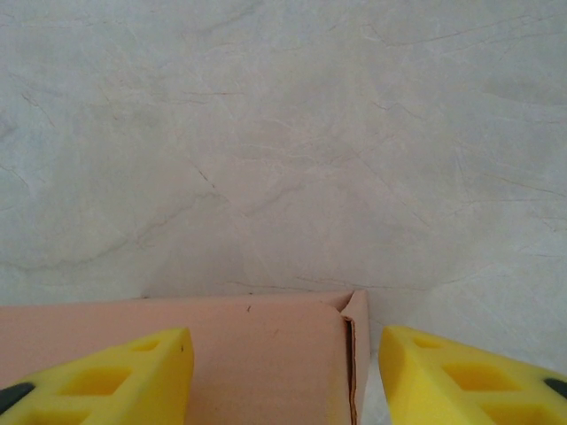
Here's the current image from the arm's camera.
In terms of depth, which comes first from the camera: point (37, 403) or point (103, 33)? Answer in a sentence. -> It's point (37, 403).
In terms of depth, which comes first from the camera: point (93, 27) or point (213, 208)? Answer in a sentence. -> It's point (213, 208).
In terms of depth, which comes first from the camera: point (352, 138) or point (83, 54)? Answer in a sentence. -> It's point (352, 138).
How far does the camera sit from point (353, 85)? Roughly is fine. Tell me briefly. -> Maybe 0.21 metres.
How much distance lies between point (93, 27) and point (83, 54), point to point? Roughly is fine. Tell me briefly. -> Approximately 0.02 metres.
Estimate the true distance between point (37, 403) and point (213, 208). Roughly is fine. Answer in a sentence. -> It comes to 0.18 metres.
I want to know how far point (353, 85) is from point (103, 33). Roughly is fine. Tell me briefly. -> About 0.21 metres apart.
